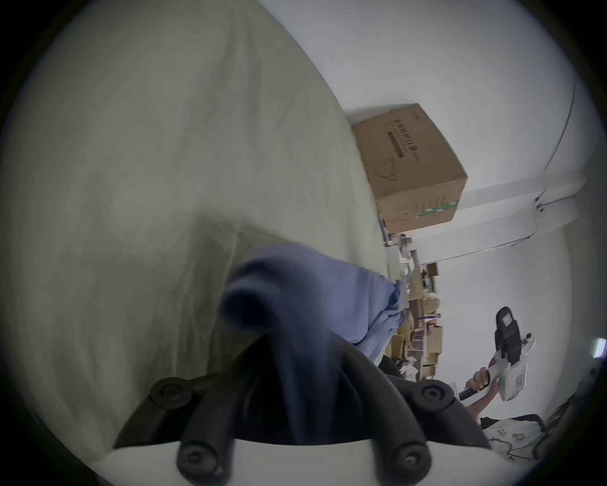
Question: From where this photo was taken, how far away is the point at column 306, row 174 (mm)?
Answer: approximately 236 mm

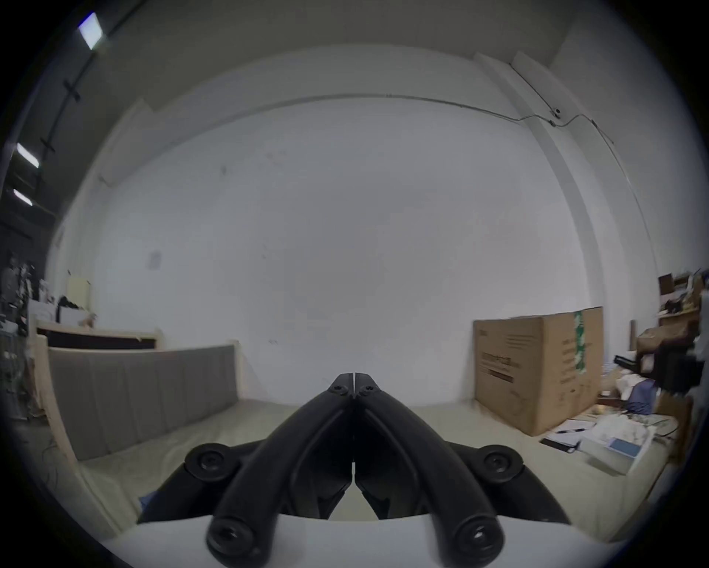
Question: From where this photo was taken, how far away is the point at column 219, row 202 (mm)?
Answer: approximately 1425 mm

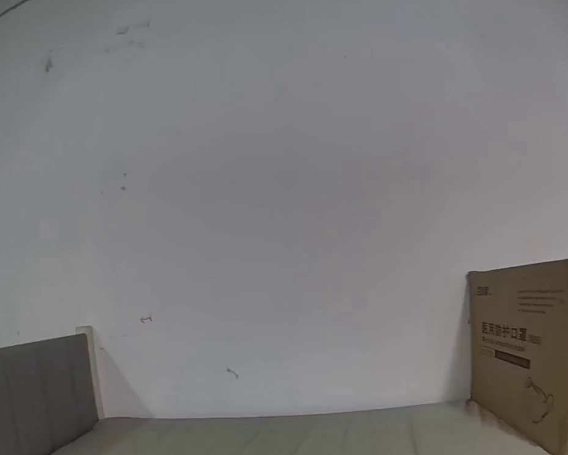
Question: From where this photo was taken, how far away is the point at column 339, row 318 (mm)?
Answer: approximately 1214 mm

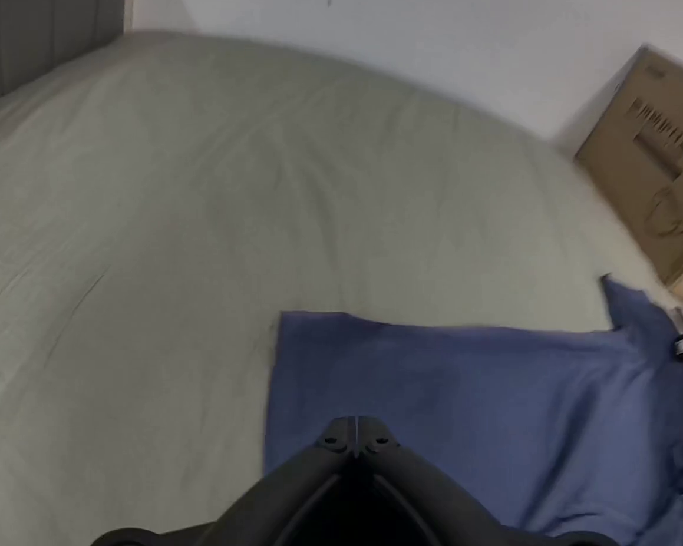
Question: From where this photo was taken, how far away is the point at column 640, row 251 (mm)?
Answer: approximately 598 mm

